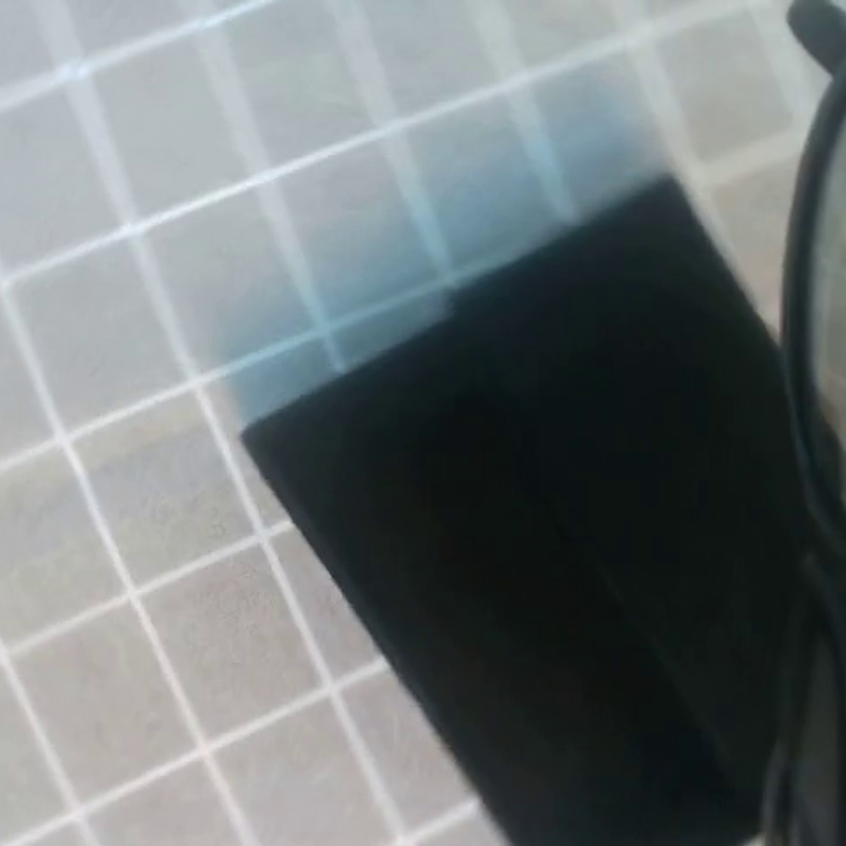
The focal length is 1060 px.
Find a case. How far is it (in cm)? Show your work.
Location: (531, 566)
Edge pixels: (408, 690), (790, 436)
Span in the image = √((790 - 408)² + (690 - 436)²) = 459 px
True span ≈ 13.2 cm
Depth = focal length × true span / span in the image = 1060 × 13.2 / 459 = 30.5 cm
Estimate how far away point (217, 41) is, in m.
0.32
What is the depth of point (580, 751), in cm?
29.9
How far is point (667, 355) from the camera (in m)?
0.31
